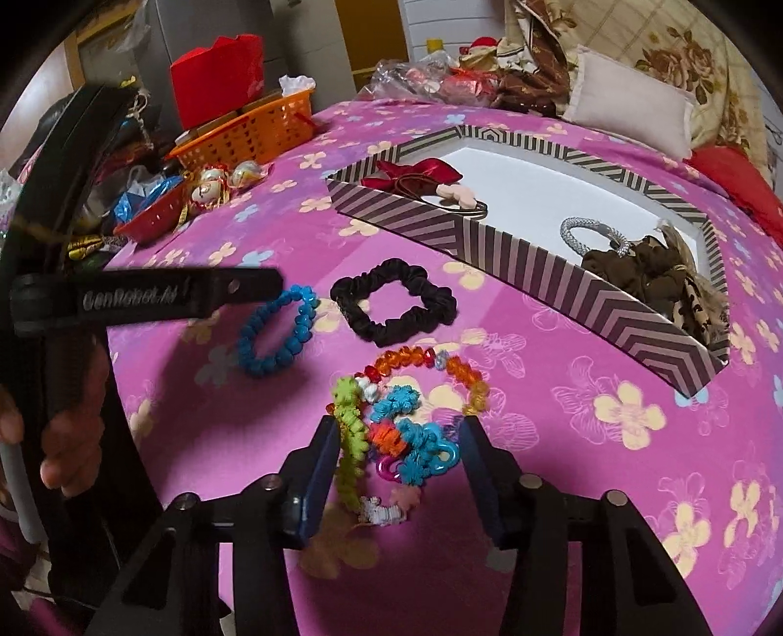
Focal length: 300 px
Do you know how wide the black scrunchie is? Give it in mm. Just the number.
56
Please tell me the depth of the pink floral cloth as seen from the camera. Give it in mm. Just the number.
122
What's the straight distance from the orange basket at pixel 259,135 over to the striped tray at pixel 583,297? Give it in mm. Just the number.
591
